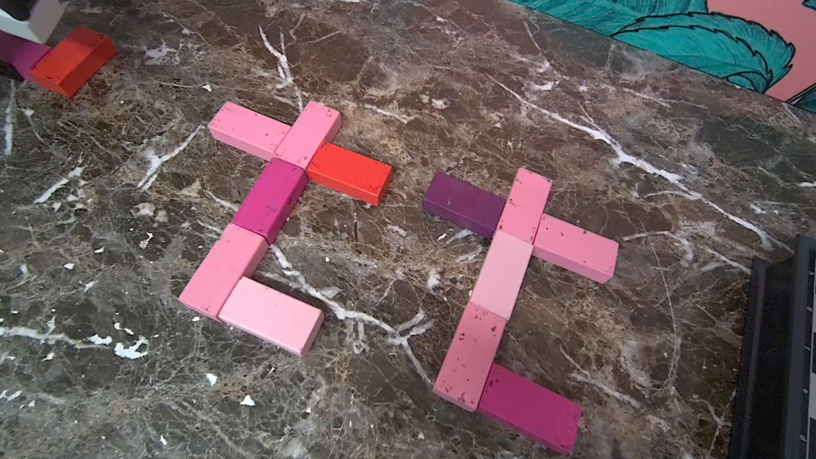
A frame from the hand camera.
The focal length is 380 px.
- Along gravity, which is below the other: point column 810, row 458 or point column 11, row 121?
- Point column 11, row 121
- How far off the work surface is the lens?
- Approximately 10.1 in
